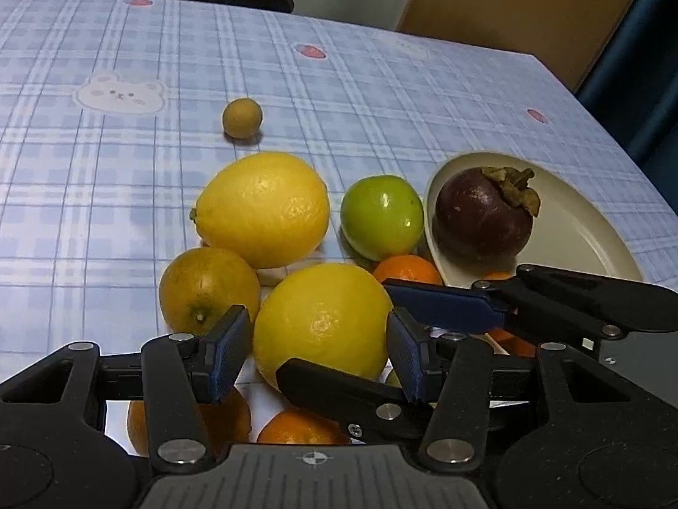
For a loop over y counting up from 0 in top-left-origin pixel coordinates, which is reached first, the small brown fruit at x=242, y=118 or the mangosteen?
the small brown fruit
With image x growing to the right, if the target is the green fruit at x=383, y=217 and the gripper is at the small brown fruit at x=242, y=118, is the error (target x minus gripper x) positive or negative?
positive
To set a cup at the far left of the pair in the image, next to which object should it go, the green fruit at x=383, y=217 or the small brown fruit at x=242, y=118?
the small brown fruit
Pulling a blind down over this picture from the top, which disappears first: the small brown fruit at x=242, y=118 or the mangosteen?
the small brown fruit
